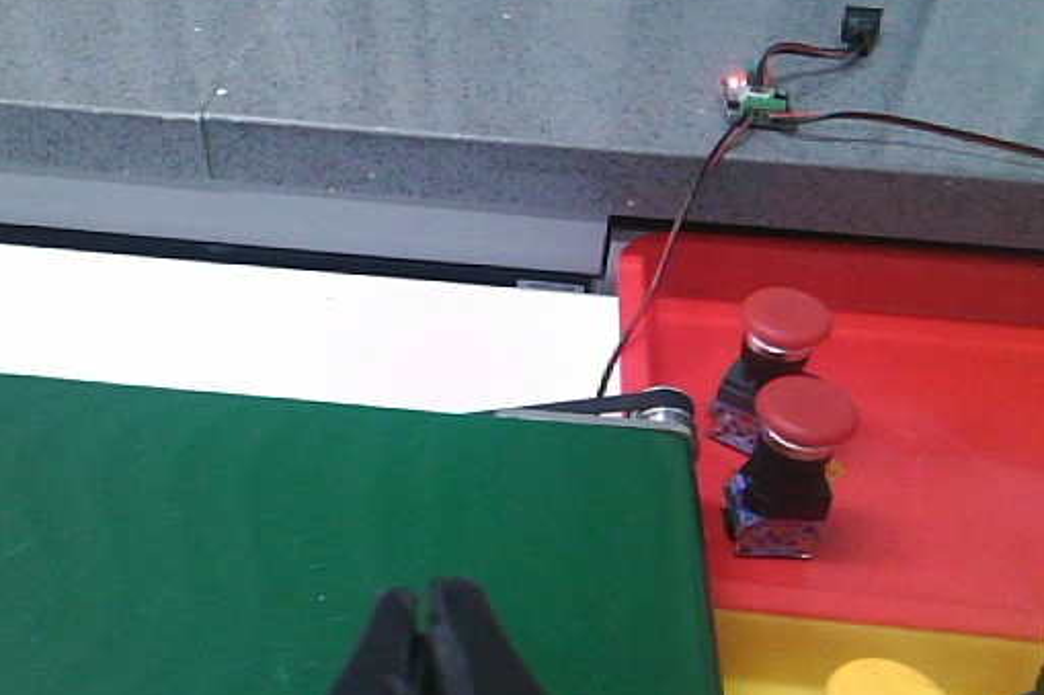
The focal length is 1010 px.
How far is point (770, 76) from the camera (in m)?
0.570
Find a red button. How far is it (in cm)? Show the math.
Position in the image: (790, 320)
Edge pixels: (745, 319), (831, 319)
Size in pixels = 831 - 745 = 86 px
True size ≈ 3.6 cm
Distance = focal length · true size / size in pixels = 1010 · 3.6 / 86 = 42.3 cm
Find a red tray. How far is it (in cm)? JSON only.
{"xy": [954, 345], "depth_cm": 54.4}
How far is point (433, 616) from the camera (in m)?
0.107
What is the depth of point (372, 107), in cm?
54.2
